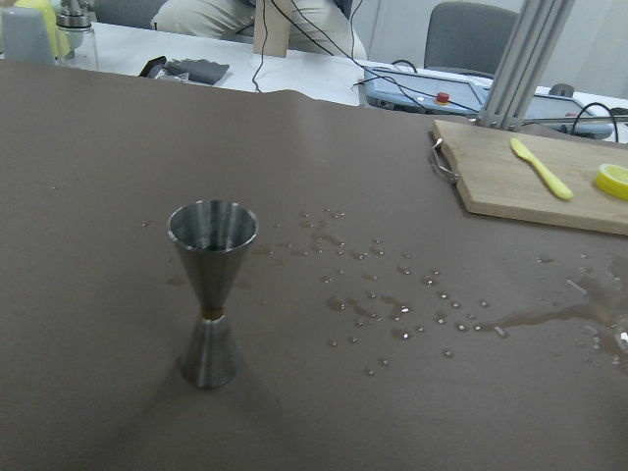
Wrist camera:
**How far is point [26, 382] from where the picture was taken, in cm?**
about 28.2 cm

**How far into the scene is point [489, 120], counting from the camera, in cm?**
about 74.0 cm

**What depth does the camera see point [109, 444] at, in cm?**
about 26.1 cm

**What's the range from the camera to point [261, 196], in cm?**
about 49.1 cm

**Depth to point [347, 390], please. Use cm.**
about 31.3 cm

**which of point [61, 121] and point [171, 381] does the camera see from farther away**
point [61, 121]

